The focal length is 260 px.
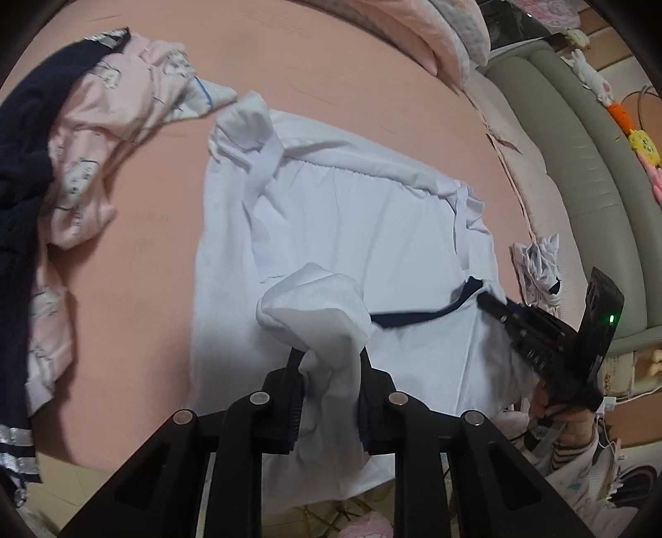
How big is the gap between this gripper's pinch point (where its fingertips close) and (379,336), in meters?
0.07

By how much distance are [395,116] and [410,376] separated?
0.34 metres

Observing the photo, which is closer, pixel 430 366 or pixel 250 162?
pixel 250 162

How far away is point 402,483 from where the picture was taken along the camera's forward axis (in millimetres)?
44

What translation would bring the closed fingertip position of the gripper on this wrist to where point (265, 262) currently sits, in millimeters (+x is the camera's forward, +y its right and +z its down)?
(37, -42, -48)

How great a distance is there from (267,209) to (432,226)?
174 millimetres

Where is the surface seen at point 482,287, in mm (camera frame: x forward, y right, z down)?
(227, 161, 6)

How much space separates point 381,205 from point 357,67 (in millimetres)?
302

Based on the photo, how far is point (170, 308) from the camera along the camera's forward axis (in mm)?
133

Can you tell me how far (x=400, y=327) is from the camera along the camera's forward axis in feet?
0.64

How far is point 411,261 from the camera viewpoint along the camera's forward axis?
0.740ft

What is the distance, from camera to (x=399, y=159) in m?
0.26

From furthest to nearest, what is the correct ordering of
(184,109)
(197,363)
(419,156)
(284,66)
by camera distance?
1. (419,156)
2. (284,66)
3. (184,109)
4. (197,363)

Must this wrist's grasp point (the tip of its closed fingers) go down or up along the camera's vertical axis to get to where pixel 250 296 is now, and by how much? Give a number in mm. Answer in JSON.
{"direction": "up", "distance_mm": 25}

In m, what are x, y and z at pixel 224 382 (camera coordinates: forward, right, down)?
(0.137, -0.063, 0.061)

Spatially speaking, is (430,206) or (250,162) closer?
(250,162)

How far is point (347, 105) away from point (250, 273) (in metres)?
0.25

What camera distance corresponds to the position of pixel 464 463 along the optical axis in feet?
0.16

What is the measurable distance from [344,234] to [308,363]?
0.431 feet

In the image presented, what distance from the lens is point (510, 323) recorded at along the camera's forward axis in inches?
7.81

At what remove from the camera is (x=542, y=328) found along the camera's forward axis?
18.6 cm

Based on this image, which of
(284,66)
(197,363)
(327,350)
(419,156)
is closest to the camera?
(327,350)

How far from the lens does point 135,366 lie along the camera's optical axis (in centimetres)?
11.2

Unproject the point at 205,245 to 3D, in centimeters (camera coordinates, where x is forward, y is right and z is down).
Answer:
(15.2, -8.0, -2.4)

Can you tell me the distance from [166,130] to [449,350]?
0.33 meters

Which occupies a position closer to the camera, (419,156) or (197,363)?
(197,363)

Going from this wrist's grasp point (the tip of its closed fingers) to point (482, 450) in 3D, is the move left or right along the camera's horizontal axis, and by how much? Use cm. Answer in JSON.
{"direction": "right", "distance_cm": 4.2}
